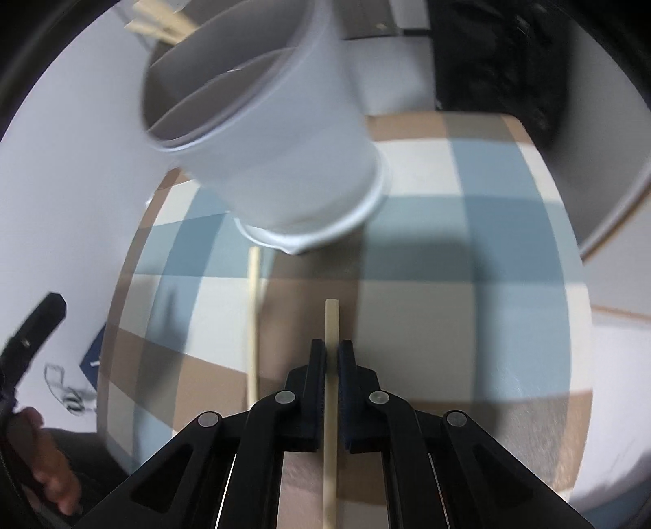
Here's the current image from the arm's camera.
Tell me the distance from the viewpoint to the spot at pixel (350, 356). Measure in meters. That's 0.104 meters.
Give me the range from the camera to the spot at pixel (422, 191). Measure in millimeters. It's 152 millimeters away.
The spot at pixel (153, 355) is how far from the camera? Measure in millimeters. That's 168 millimeters.
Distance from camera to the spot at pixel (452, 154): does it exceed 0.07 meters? yes
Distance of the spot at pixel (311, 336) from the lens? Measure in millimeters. Roughly 138 millimeters from the viewpoint.
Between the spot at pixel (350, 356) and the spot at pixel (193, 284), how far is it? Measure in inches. They're about 5.8 inches apart.
